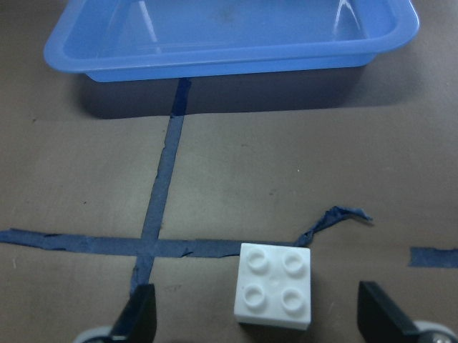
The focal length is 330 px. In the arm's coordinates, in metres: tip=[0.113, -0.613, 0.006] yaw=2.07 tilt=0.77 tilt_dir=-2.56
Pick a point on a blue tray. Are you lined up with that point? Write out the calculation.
Blue tray: at (215, 35)
Going straight down, the gripper lands at: (254, 291)
Gap right in the picture ~ -0.022 m
Gap up in the picture ~ 0.212 m
Picture right, in the arm's axes = (cos(yaw), sin(yaw)) = (cos(2.07), sin(2.07)) = (-0.479, 0.878)
Picture up, in the arm's axes = (-sin(yaw), cos(yaw)) = (-0.878, -0.479)
Move = gap right * picture right + gap up * picture up = -0.022 * (-0.479, 0.878) + 0.212 * (-0.878, -0.479) = (-0.176, -0.121) m
Goal = tip + move = (0.113, -0.613) + (-0.176, -0.121) = (-0.063, -0.734) m
Distance to move = sqrt((-0.176)**2 + (-0.121)**2) = 0.214 m
Lined up (within 0.02 m)? 0.214 >= 0.02, so no
